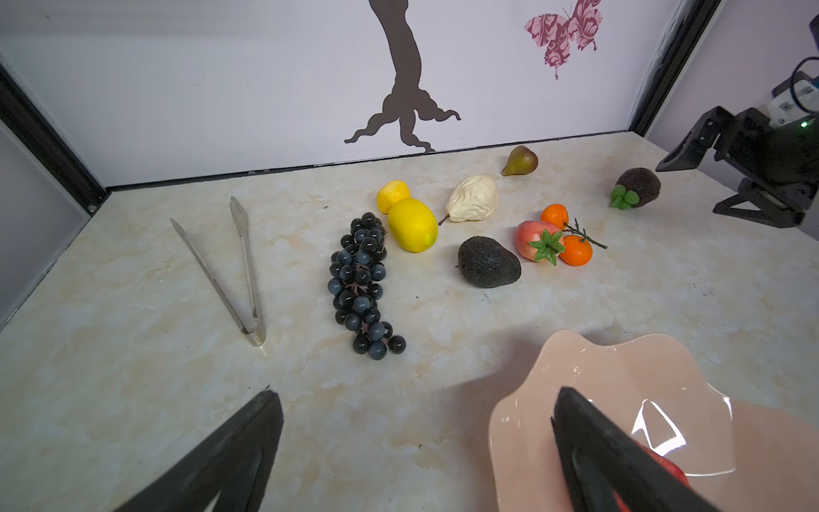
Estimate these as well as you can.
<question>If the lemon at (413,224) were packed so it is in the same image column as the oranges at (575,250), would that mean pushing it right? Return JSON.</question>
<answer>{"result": "yes"}</answer>
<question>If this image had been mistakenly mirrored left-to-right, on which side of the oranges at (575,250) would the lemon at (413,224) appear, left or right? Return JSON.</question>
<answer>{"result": "right"}</answer>
